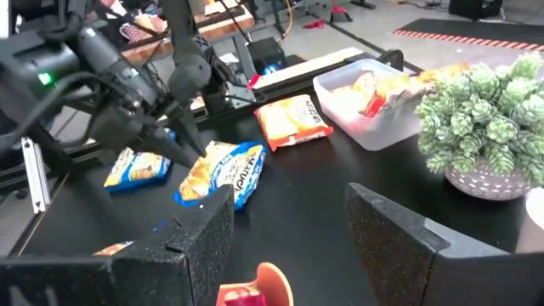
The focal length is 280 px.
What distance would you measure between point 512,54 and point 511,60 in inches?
4.01

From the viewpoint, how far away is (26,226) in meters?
0.474

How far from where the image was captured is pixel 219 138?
21.77 inches

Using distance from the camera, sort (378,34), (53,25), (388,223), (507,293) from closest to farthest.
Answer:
(507,293) < (388,223) < (53,25) < (378,34)

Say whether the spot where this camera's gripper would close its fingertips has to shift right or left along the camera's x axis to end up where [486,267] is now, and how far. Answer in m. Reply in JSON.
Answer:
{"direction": "right", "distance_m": 0.026}

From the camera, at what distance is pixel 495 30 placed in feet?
8.061

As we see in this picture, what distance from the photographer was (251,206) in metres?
0.388

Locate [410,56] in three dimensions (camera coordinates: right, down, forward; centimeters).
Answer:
(127.1, -86.0, 248.1)

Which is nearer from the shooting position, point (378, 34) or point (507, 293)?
point (507, 293)

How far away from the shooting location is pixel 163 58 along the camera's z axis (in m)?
1.489

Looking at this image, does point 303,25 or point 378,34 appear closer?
point 378,34

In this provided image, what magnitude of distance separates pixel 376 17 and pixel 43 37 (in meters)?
4.019

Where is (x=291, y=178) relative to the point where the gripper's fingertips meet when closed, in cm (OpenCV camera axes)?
(2.1, 2.1, 30.4)

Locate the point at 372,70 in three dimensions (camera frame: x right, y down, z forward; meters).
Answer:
(0.193, -0.154, 0.520)

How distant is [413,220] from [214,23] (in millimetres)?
1560

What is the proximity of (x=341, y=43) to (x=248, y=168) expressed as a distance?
3.143 m

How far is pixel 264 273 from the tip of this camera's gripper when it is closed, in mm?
149

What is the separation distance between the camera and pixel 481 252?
2.30 inches

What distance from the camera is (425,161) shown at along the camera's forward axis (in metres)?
0.374

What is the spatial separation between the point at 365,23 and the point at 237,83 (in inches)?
137.77

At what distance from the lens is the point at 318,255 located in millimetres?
305

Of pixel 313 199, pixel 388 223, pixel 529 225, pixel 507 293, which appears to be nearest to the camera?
pixel 507 293

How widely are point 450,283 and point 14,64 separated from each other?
32.4cm

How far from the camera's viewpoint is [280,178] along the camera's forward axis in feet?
1.372

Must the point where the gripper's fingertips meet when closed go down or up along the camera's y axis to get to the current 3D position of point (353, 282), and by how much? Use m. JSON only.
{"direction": "down", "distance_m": 0.111}

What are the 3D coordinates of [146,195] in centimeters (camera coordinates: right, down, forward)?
(-21.0, 7.4, 46.6)

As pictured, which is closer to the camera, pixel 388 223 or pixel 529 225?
pixel 388 223
